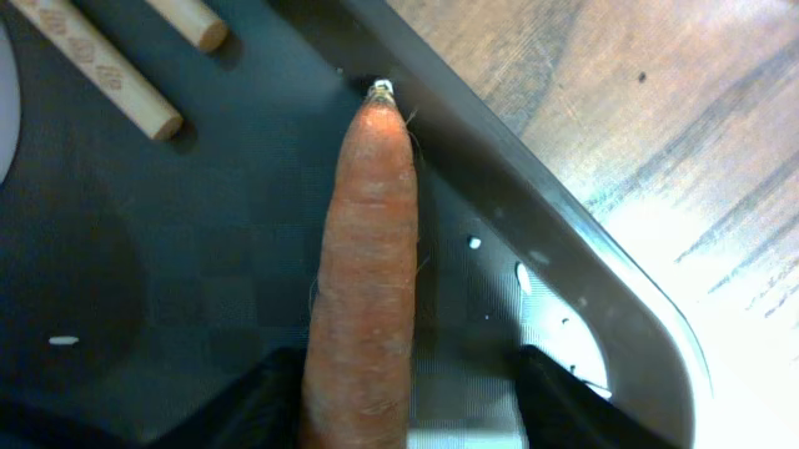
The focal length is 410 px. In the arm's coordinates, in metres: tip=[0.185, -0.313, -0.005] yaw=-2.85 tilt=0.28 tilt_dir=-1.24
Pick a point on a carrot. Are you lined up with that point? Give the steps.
Carrot: at (356, 381)
Going straight down, the gripper lands at: (398, 368)
Error right in the image ~ -0.008 m
Error up in the image ~ 0.008 m, after correcting for the viewing angle (in raw pixels, the point is below the landing spot)
Image right, in the arm's axes = (cos(yaw), sin(yaw)) = (cos(-2.85), sin(-2.85)) = (-0.958, -0.287)
Image up, in the arm's axes = (-sin(yaw), cos(yaw)) = (0.287, -0.958)
Move = error right * image right + error up * image up = -0.008 * (-0.958, -0.287) + 0.008 * (0.287, -0.958) = (0.010, -0.005) m
Goal = tip + move = (0.185, -0.313) + (0.010, -0.005) = (0.195, -0.318) m
Distance to move = sqrt(0.010**2 + (-0.005)**2) = 0.011 m
Lined up (within 0.02 m)? 0.011 < 0.02, so yes
